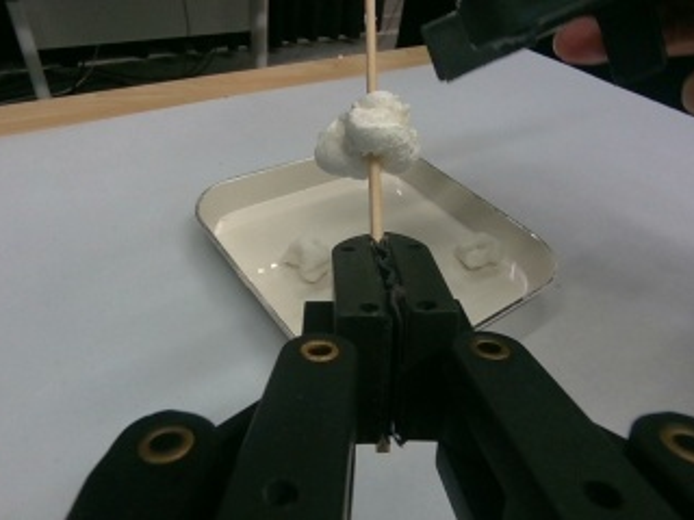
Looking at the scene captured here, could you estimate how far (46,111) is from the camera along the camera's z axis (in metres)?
0.379

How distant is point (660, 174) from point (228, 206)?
32.8 centimetres

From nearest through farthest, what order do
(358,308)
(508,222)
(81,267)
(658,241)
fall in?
(358,308)
(81,267)
(508,222)
(658,241)

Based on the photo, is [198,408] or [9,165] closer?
[198,408]

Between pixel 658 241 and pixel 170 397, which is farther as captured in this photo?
pixel 658 241

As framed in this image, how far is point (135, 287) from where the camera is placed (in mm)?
222

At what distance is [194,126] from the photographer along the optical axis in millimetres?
345

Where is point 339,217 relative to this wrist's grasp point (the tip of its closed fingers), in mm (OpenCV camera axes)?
(-11, -32, 164)

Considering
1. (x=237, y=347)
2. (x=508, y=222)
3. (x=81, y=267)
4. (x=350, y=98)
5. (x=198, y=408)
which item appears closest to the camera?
(x=198, y=408)

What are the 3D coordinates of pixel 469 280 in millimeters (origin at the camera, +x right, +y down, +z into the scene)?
(64, 11, 250)

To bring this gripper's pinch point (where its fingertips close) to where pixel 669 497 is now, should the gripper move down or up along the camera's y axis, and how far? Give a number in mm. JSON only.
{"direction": "down", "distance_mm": 18}

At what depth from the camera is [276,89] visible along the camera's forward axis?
0.410m

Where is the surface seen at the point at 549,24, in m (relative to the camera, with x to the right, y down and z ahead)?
(0.056, -0.065, 0.132)

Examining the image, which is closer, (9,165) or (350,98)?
(9,165)

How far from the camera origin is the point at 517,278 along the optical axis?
256 mm

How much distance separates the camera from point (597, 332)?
0.773 feet

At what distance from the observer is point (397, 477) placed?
6.66 inches

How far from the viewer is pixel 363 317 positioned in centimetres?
7.7

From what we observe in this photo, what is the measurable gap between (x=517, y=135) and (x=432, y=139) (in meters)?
0.078

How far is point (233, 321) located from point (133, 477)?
0.544 ft

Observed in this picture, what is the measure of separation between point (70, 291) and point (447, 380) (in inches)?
7.99

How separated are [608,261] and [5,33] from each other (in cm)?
184.7

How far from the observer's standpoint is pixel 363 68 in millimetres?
494

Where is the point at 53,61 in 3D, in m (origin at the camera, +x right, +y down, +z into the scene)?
(-1.046, -0.706, 1.628)

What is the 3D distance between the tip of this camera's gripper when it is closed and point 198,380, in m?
0.108

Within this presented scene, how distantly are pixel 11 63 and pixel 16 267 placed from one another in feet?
5.700

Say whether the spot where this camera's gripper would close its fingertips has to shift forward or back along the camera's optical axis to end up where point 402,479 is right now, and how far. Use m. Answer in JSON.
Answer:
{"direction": "forward", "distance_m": 0.055}
